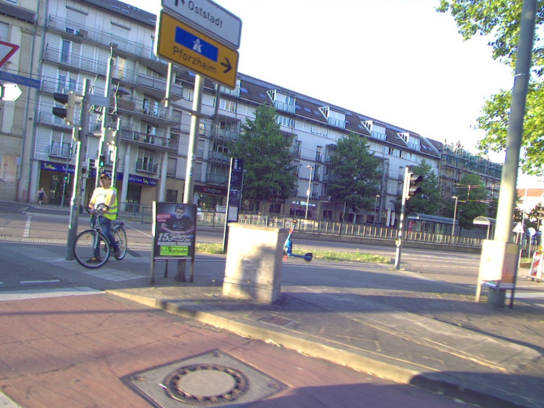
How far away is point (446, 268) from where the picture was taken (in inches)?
627

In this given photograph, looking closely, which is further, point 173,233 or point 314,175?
point 314,175

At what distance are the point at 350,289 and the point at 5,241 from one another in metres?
8.43

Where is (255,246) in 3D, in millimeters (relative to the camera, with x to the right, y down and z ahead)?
(-230, 576, 5373)

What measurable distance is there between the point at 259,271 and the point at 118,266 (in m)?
3.53

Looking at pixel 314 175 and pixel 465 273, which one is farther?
pixel 314 175

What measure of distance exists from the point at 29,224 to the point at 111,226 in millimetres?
8767

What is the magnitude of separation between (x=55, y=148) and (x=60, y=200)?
6510mm

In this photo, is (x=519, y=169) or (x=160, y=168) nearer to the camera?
(x=519, y=169)

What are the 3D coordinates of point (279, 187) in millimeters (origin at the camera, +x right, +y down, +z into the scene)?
(907, -1790, 43219)

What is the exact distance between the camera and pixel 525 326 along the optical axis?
5551 millimetres

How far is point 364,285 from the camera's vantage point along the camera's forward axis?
24.4 feet

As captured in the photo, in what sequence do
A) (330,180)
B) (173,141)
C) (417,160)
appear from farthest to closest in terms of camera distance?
(417,160) → (330,180) → (173,141)

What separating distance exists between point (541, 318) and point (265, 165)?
125 feet

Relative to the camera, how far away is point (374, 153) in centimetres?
5438

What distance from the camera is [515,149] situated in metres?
7.05

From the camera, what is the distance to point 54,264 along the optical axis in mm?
7434

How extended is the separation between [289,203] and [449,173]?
38.1 metres

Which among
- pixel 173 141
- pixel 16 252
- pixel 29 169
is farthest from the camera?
pixel 173 141

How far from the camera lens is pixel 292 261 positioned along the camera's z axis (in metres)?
11.2

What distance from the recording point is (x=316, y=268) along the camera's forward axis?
32.3ft

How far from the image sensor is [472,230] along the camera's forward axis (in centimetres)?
7457

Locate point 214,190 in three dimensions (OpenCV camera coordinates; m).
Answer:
(-7.22, -1.60, 49.15)
